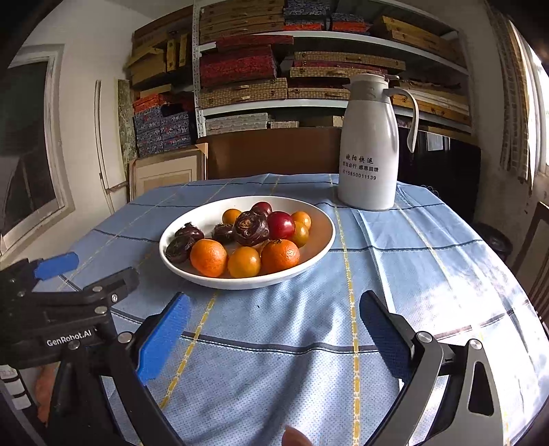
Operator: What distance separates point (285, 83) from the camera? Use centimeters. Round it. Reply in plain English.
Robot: Close to 99 centimeters.
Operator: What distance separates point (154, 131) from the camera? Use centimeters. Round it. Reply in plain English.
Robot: Close to 124 centimeters.
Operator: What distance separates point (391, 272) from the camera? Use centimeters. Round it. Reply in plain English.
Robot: Close to 25 centimeters.
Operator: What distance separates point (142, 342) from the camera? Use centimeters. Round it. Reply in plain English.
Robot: Close to 6 centimeters.
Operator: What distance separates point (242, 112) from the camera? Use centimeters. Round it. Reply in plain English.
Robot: Close to 115 centimeters.
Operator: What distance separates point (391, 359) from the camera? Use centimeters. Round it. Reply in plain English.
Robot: Close to 7 centimeters.
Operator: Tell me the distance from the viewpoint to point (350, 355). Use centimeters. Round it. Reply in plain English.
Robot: I'd say 16 centimeters.
